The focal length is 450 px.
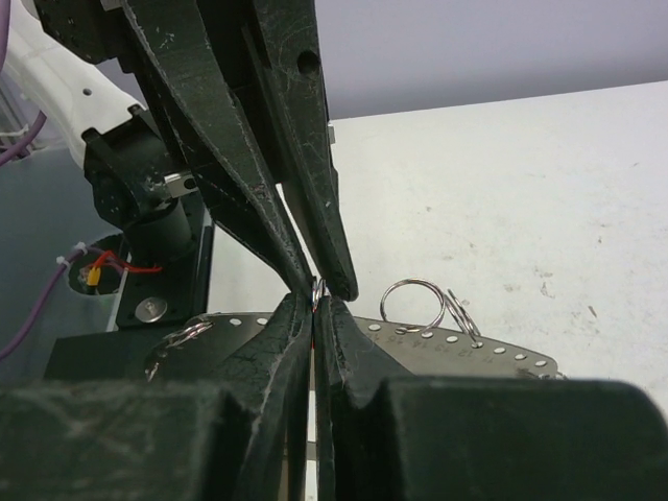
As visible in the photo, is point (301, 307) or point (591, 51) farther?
point (591, 51)

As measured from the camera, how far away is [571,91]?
74.8 centimetres

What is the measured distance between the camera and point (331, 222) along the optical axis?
0.15 metres

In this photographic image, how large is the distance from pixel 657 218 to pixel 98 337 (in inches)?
22.80

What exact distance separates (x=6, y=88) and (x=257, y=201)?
2.199ft

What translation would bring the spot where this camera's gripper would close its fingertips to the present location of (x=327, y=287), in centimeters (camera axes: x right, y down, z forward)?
(0.5, -0.5, 0.6)

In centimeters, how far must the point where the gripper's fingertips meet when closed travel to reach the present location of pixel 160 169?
29.0

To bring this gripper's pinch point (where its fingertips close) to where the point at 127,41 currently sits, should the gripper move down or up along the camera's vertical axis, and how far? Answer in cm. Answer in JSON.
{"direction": "up", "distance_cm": 9.1}

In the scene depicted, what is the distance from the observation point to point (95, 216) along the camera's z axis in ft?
1.77

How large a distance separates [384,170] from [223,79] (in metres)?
0.45

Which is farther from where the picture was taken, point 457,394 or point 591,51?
point 591,51

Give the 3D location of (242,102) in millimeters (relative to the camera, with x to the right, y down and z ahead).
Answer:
(-32, -51, 155)

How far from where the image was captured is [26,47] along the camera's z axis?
0.36 metres

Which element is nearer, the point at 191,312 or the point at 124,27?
the point at 124,27

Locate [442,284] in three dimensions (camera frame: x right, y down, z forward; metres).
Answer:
(0.103, 0.033, 0.438)

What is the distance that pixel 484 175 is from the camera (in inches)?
22.05

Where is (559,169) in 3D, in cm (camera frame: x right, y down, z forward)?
(27.8, -10.0, 56.4)

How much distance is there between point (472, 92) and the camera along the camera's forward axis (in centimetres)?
73.0

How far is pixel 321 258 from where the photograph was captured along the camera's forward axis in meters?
0.15

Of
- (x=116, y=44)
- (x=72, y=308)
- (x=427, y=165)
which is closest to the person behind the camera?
(x=116, y=44)

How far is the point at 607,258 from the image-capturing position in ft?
1.48

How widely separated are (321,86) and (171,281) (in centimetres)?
34.4

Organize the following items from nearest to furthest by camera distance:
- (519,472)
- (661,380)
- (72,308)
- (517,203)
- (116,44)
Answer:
(519,472) → (116,44) → (661,380) → (72,308) → (517,203)

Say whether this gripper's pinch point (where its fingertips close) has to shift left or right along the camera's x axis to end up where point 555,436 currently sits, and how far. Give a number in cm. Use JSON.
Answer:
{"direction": "right", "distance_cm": 2.3}

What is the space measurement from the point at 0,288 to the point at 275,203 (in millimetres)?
460

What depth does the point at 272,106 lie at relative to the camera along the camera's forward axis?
5.94 inches

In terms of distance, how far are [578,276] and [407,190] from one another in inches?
8.12
